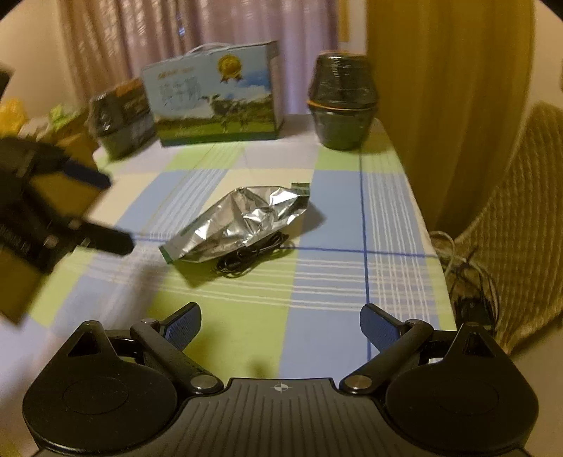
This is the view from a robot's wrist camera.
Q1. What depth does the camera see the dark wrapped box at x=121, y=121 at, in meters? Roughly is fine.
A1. Its depth is about 0.47 meters.

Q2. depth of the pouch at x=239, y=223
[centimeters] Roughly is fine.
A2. 29 centimeters, roughly.

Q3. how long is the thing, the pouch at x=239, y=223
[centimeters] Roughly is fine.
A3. 16 centimeters end to end.

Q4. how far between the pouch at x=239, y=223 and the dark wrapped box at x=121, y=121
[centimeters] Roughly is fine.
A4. Approximately 45 centimeters.

